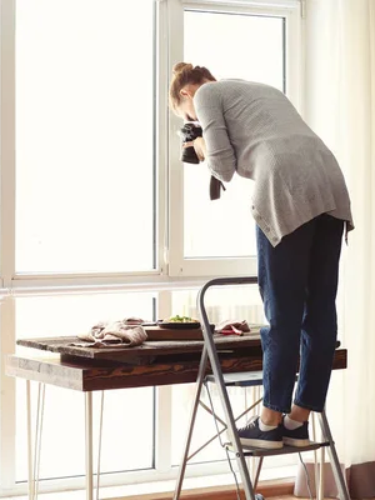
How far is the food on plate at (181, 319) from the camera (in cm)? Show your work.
Edges: (168, 319), (198, 321)
Physical span ≈ 9.6 cm
Span in the image = √((198 - 168)² + (321 - 319)²) = 30 px
Focal length ≈ 1000 px
Distance = focal length × physical span / span in the image = 1000 × 9.6 / 30 = 320.0 cm
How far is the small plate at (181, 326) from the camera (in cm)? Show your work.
Edges: (158, 326), (200, 325)
Physical span ≈ 13.4 cm
Span in the image = √((200 - 158)² + (326 - 325)²) = 42 px
Distance = focal length × physical span / span in the image = 1000 × 13.4 / 42 = 319.0 cm
